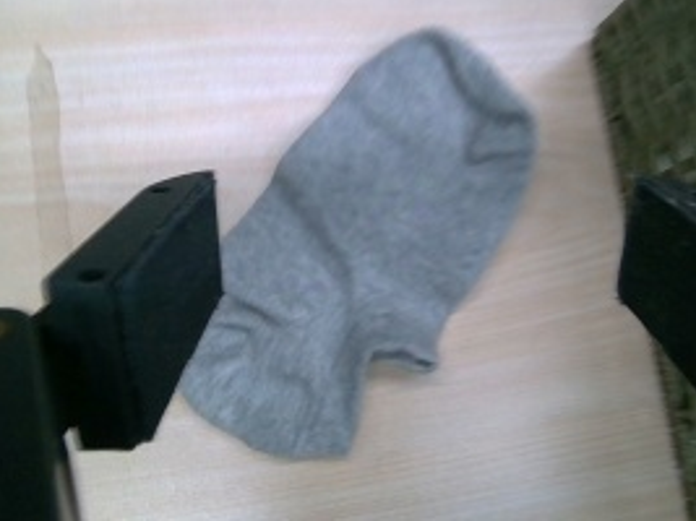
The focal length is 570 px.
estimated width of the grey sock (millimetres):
76
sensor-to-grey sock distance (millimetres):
198
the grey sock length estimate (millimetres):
153
